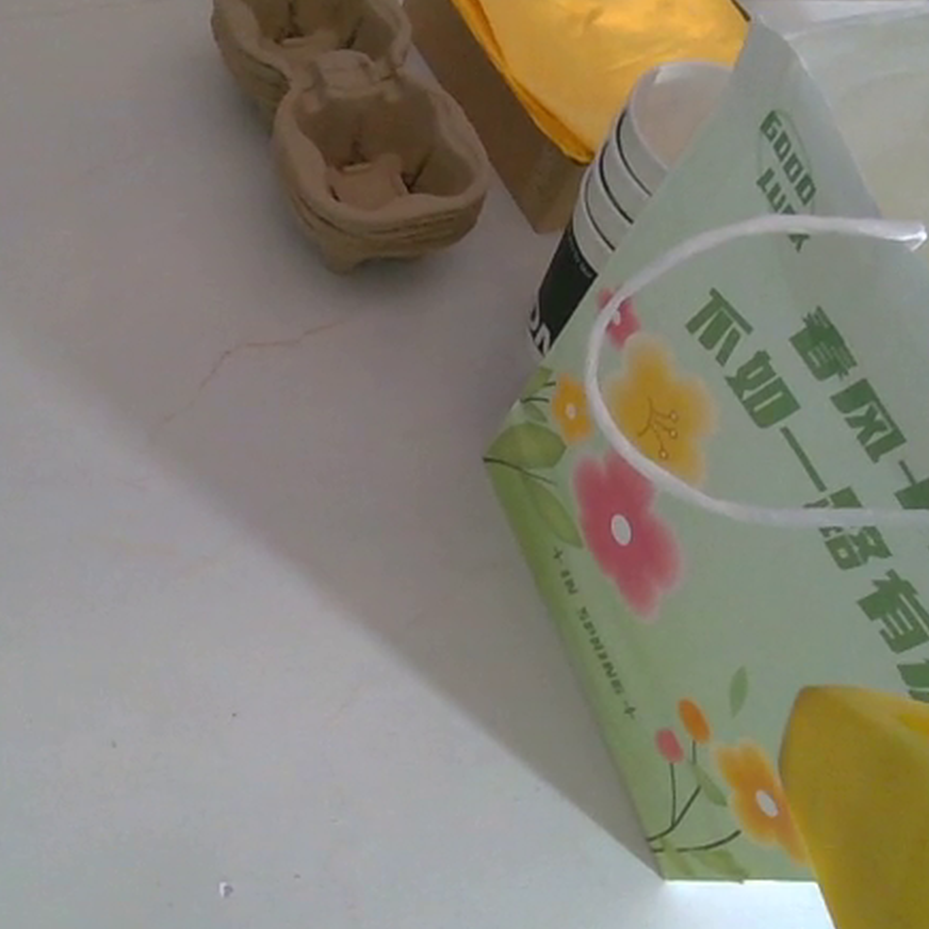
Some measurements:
Taken left-right from the claw, the white handle is located 11.8 cm to the right.
To bring the jaws onto the white handle vertically in the wrist view, the gripper should travel 3.1 cm up.
Measured sideways from the fingers, the position of the bag near <761, 486> is 12.2 cm to the right.
Depth-wise, along the approach, the white handle lies in front of the fingers by 11.0 cm.
To line the gripper up with the brown cup carrier near <382, 167>, it needs to move 1.5 cm to the right.
